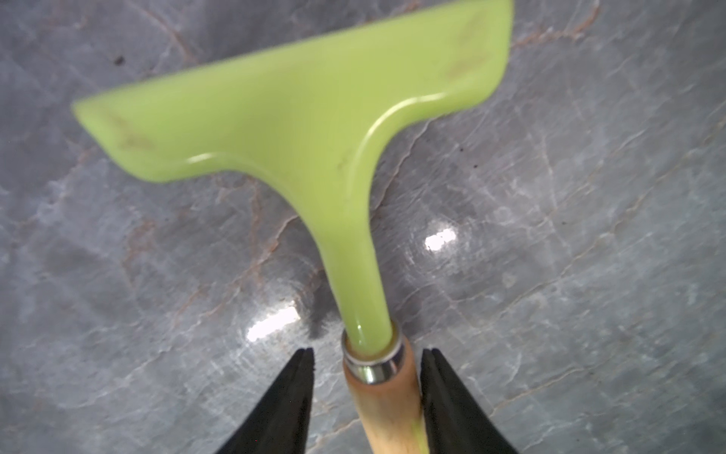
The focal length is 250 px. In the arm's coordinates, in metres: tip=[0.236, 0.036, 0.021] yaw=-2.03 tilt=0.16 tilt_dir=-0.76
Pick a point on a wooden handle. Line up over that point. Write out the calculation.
Wooden handle: at (387, 409)
Spot straight below the gripper: (366, 365)
Offset right in the image ~ 0.005 m
Offset up in the image ~ 0.003 m
Image right, in the arm's axes = (cos(yaw), sin(yaw)) = (cos(-2.03), sin(-2.03)) = (-0.443, -0.896)
Image up, in the arm's axes = (-sin(yaw), cos(yaw)) = (0.896, -0.443)
Move = offset right * image right + offset up * image up = 0.005 * (-0.443, -0.896) + 0.003 * (0.896, -0.443) = (0.000, -0.006) m
Target = tip + move = (0.236, 0.036) + (0.000, -0.006) = (0.236, 0.030) m
Distance to move = sqrt(0.000**2 + (-0.006)**2) = 0.006 m
Already lined up (within 0.02 m)? 0.006 < 0.02, so yes
